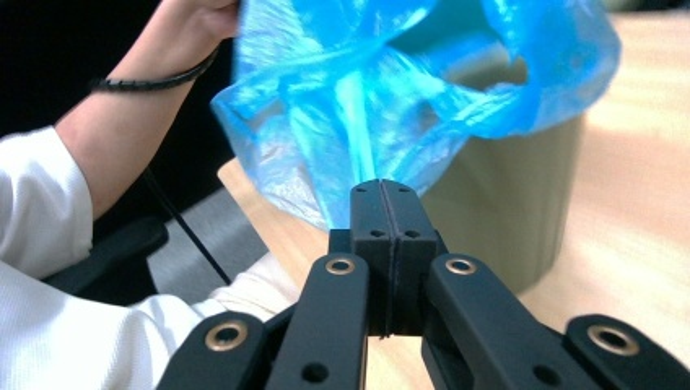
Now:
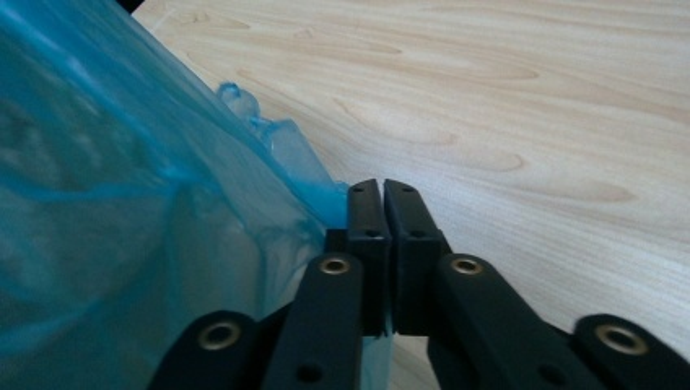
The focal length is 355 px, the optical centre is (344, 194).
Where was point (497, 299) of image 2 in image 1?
on the gripper
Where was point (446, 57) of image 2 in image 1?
[650, 95]
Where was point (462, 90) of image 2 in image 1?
[665, 111]
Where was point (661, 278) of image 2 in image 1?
out of view
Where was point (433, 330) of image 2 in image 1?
on the gripper
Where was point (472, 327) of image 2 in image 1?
on the gripper
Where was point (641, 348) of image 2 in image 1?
on the gripper
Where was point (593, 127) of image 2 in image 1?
out of view
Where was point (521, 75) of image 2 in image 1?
out of view
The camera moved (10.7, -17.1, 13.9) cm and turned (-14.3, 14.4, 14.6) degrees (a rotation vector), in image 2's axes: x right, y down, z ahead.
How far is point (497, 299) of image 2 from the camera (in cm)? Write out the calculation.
Same point in image 1: it moves with the camera, so can't triangulate
Estimated depth ≈ 6.1 cm
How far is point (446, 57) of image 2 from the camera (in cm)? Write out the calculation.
Same point in image 1: (650, 95)
Lens distortion: small
With the camera's turn undone = (650, 95) rotated by (14.3, -14.4, -14.6) degrees = (505, -48)
Parallax in y = -48 - 57 = -105 px
Pixels from centre = -48 - 194 = -242 px
Depth = (focal length × move down - pixels from centre × move ahead) / parallax = (355 × (-17.1) - (-242) × 13.9) / (-105) = (-6070.5 - (-3363.8)) / (-105) = -2706.7 / (-105) = 25.8 cm
